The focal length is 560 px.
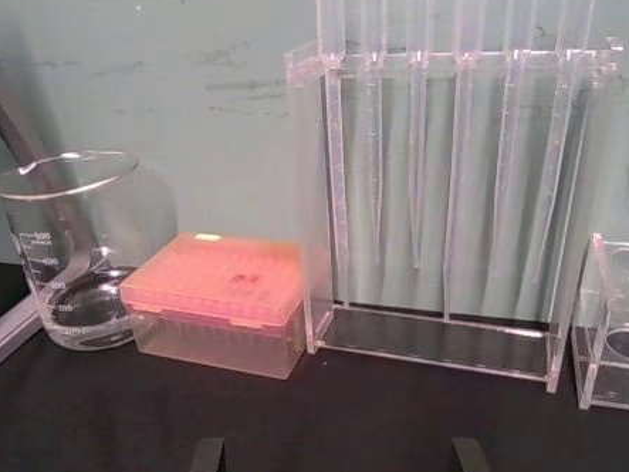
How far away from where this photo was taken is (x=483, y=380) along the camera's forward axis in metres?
0.330

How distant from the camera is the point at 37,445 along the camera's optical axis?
304 millimetres

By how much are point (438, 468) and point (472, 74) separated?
20.5cm

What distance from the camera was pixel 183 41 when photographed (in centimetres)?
37.2

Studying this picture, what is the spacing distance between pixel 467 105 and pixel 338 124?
78mm

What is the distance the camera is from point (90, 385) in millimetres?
347

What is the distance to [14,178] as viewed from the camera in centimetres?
37.9

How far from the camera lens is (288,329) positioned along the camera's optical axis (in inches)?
13.12

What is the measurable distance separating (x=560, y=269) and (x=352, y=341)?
0.139 meters

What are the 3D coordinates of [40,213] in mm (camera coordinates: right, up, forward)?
(-165, 13, 335)

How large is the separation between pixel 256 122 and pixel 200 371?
16.8 cm

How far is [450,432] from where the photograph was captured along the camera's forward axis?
29.4cm

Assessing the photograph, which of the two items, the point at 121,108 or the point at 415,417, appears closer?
the point at 415,417

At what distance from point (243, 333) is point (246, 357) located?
0.76 inches

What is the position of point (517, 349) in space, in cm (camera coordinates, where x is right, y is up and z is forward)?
(13.0, -7.2, 35.2)

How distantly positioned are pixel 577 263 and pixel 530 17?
0.138 meters

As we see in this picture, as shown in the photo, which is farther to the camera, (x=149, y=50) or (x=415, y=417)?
(x=149, y=50)

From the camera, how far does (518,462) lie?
0.895 ft

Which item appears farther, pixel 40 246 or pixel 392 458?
pixel 40 246

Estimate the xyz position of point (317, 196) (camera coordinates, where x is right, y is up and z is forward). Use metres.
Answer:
(0.002, 0.025, 0.375)

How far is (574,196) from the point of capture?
1.054ft
